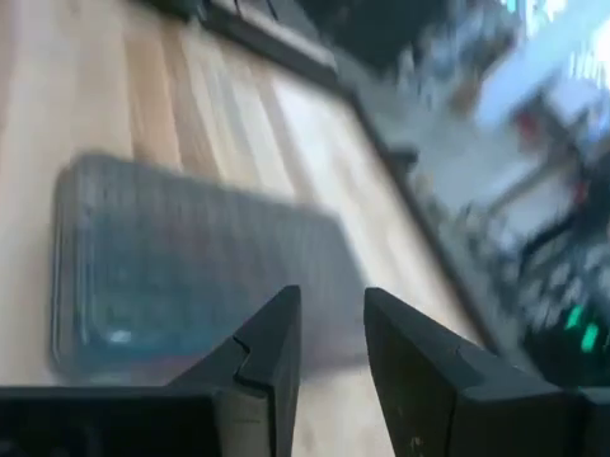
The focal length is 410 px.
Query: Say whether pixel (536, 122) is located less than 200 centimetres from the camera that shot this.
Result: No.
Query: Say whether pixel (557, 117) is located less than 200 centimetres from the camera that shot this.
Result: No.
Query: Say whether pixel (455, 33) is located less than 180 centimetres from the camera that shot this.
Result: No.
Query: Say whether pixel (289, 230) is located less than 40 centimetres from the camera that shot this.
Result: Yes.
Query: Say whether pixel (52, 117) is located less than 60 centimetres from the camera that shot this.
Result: Yes.
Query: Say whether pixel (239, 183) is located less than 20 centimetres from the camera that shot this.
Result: No.
